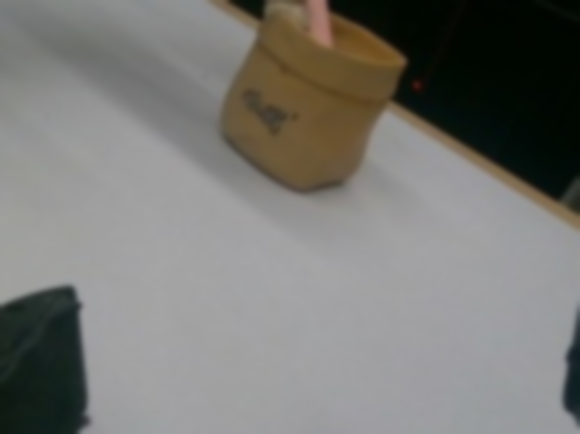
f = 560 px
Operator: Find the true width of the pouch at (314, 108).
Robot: approximately 3.0 in
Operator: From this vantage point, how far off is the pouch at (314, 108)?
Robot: approximately 10.9 in
